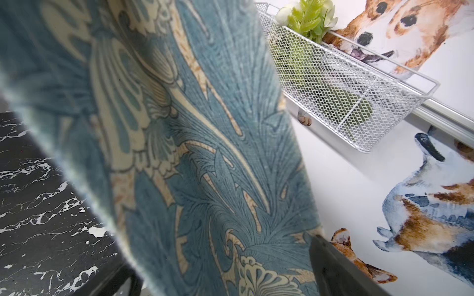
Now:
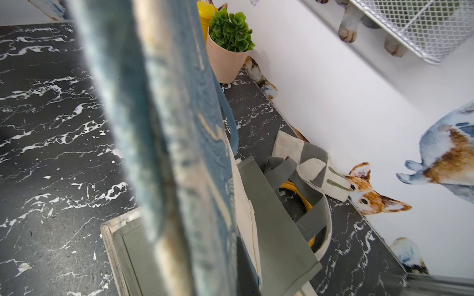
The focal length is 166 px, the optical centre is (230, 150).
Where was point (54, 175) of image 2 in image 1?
[17, 263]
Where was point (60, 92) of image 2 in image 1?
[48, 170]
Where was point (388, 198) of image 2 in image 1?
[373, 267]
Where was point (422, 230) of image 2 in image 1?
out of view
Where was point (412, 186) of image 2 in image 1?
[390, 254]
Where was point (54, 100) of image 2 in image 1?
[40, 178]
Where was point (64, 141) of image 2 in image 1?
[38, 222]
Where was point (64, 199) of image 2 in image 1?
[21, 294]
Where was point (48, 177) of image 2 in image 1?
[9, 266]
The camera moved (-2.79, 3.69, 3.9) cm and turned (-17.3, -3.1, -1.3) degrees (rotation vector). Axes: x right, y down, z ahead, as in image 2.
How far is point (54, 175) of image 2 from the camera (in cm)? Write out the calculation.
Same point in image 1: (17, 263)
Lens distortion: small, but non-square pixels can throw off triangulation
Estimated depth ≈ 32.6 cm
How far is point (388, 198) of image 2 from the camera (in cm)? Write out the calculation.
Same point in image 1: (373, 267)
Lens distortion: small, but non-square pixels can throw off triangulation
Estimated depth ≈ 44.8 cm
